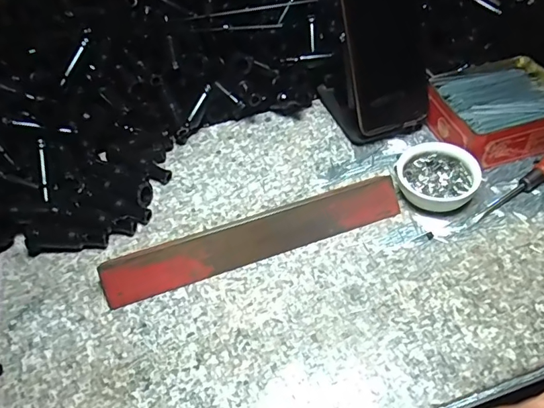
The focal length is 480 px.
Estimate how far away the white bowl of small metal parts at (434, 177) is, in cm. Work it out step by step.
Endpoints: (396, 177), (482, 177)
Actual size ≈ 8.0 cm
Size in the image = 482 - 396 = 86 px
Distance from the camera = focal length × actual size / size in the image = 480 × 8.0 / 86 = 44.7 cm
